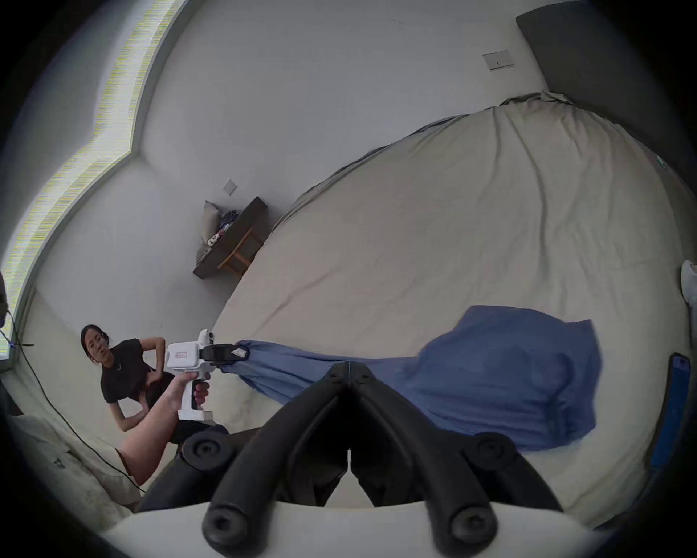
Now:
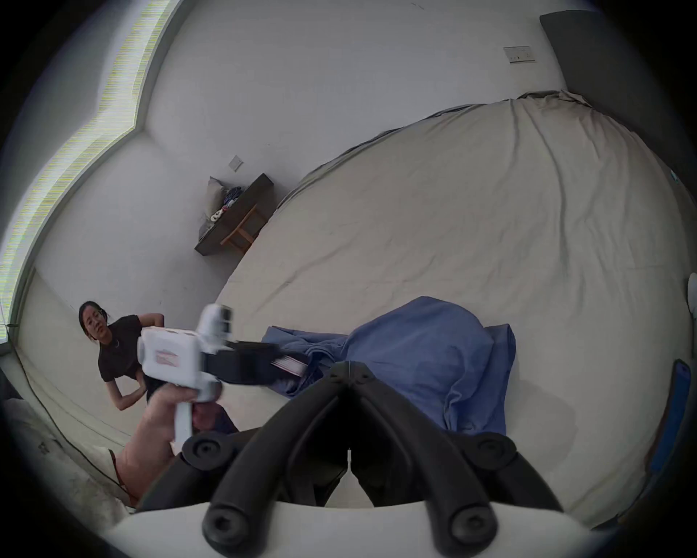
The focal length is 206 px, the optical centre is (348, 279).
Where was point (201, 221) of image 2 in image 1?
[198, 245]
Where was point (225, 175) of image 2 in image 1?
[220, 199]
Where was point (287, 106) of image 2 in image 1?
[276, 129]
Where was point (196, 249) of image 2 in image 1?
[194, 272]
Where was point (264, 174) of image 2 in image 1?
[257, 198]
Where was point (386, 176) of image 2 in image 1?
[373, 196]
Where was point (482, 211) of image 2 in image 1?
[463, 227]
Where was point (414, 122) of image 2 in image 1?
[399, 139]
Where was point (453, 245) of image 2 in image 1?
[434, 263]
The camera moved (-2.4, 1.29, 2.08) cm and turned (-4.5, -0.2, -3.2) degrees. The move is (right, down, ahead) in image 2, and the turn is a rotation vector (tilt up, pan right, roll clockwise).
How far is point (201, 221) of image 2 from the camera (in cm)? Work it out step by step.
In image 1: (198, 245)
Lens distortion: too large to triangulate
Depth ≈ 183.7 cm
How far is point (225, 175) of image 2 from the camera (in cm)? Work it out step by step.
In image 1: (220, 199)
Lens distortion: too large to triangulate
Depth ≈ 161.5 cm
